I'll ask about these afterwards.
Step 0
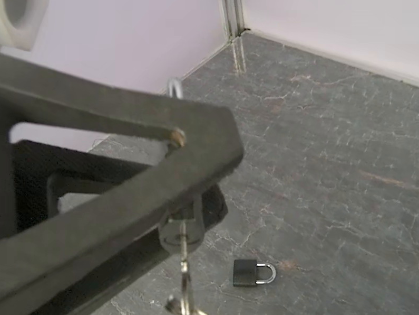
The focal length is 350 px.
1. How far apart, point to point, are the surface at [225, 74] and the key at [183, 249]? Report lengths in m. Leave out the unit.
0.651
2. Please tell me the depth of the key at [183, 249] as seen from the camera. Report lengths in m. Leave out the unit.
0.112
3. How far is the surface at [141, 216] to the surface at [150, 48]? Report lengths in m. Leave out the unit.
0.699
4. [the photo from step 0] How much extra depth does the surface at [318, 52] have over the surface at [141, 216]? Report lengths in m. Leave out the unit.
0.640
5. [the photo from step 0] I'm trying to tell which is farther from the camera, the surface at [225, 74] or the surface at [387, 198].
surface at [225, 74]
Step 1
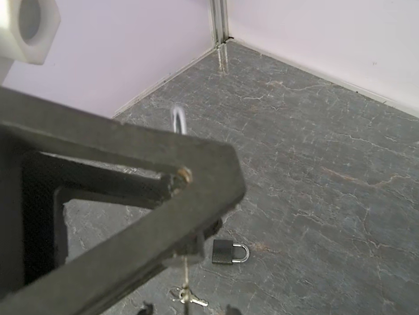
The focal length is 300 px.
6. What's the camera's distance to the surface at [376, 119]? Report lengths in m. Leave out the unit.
0.561
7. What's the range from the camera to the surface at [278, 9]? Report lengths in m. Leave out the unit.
0.687
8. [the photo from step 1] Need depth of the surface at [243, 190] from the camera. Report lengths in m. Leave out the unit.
0.082
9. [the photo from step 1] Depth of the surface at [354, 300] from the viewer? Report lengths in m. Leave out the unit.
0.379
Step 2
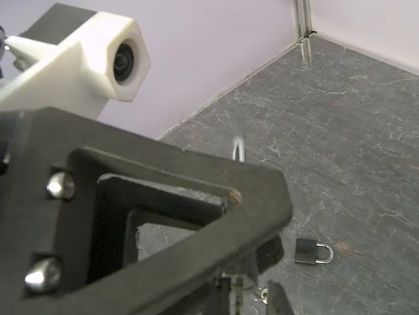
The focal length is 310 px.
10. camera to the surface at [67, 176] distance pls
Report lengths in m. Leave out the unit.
0.089
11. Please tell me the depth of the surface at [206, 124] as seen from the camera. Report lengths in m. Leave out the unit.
0.672
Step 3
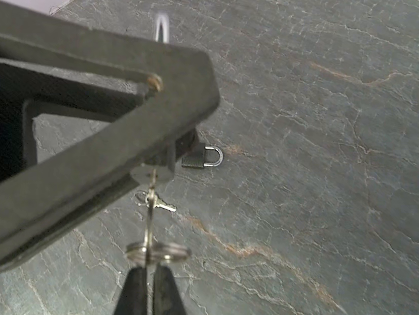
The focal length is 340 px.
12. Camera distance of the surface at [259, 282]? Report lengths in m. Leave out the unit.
0.396
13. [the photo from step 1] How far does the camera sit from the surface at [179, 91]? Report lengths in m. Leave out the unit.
0.693
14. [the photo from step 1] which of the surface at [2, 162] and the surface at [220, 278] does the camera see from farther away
surface at [220, 278]
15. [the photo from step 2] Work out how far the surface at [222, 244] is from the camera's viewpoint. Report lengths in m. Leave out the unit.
0.083
